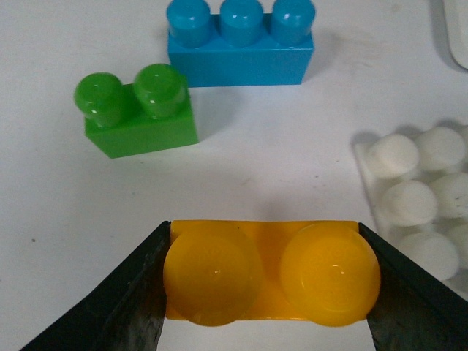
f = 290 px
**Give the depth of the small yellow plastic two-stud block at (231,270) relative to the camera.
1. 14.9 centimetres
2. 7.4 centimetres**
2. 7.4 centimetres

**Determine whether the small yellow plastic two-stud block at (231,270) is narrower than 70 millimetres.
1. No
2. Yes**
2. Yes

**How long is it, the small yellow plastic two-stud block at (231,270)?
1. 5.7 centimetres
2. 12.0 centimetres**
1. 5.7 centimetres

